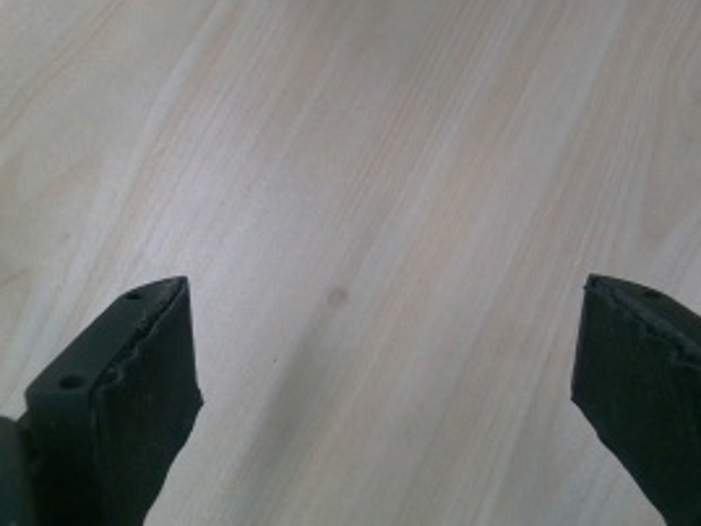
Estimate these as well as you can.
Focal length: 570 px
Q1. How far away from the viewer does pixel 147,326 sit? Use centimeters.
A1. 8.4 cm

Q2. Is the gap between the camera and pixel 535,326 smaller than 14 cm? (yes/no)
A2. No

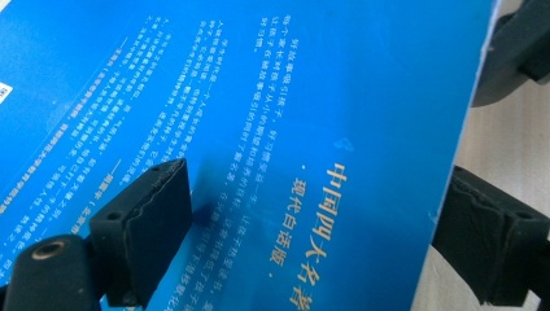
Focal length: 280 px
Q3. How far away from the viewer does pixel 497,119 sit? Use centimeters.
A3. 13.2 cm

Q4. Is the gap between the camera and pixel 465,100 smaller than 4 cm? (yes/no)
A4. No

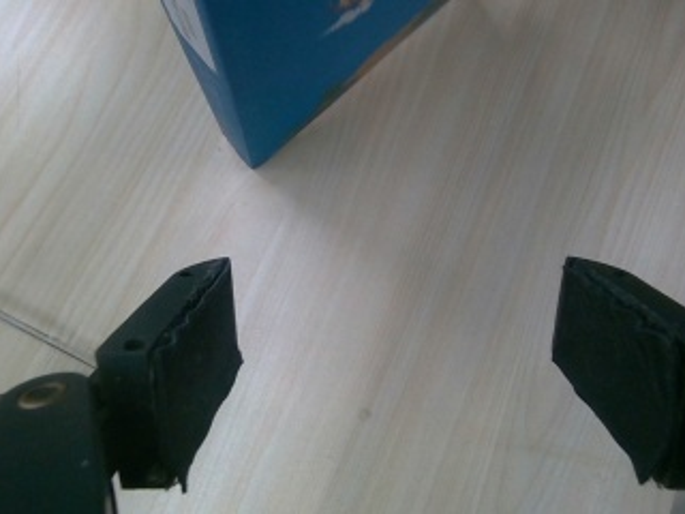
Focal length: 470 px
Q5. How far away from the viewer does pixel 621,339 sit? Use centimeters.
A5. 7.7 cm

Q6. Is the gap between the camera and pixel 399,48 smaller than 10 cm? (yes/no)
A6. No

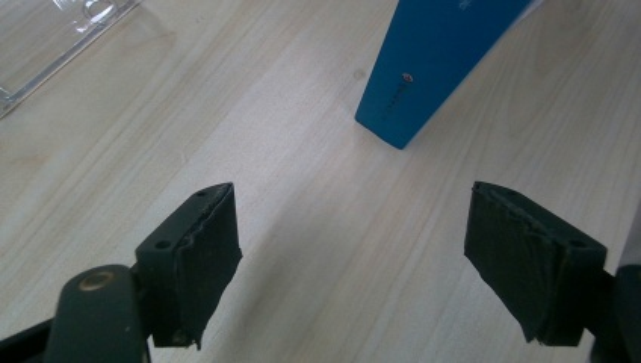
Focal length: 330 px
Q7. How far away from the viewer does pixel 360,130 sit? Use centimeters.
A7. 15.8 cm

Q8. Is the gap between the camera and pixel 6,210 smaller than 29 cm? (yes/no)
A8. Yes

